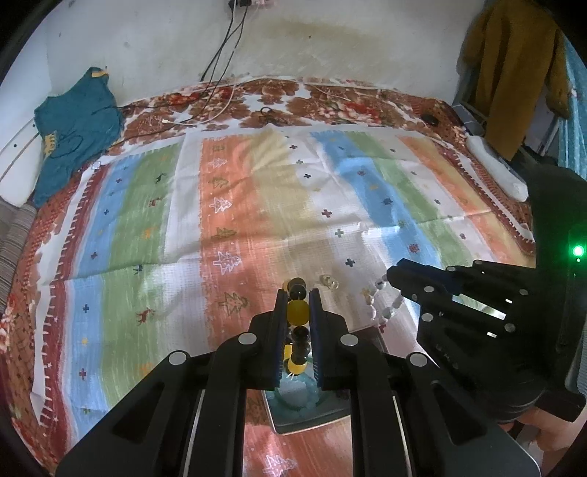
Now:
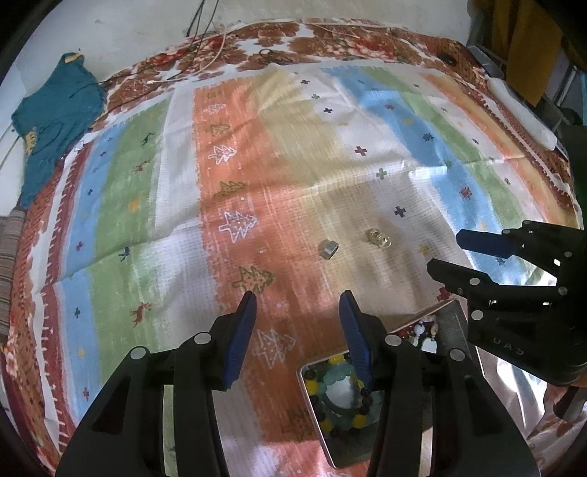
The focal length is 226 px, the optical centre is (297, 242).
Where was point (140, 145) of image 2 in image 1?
[154, 182]
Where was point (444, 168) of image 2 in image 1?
[396, 228]
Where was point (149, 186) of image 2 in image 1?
[161, 221]
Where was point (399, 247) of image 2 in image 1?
[345, 289]
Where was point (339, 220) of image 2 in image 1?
[301, 266]
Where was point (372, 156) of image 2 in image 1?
[335, 218]
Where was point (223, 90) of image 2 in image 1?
[225, 146]
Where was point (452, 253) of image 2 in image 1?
[390, 296]
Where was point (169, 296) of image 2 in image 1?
[171, 306]
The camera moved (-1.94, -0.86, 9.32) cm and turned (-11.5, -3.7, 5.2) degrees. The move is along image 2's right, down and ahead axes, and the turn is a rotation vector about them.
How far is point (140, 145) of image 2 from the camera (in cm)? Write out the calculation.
Same point in image 1: (154, 182)
Lens distortion: too large to triangulate
Depth by eye ≈ 31.4 cm
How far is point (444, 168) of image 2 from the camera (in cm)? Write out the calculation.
Same point in image 1: (396, 228)
Lens distortion: too large to triangulate
Depth by eye ≈ 28.7 cm
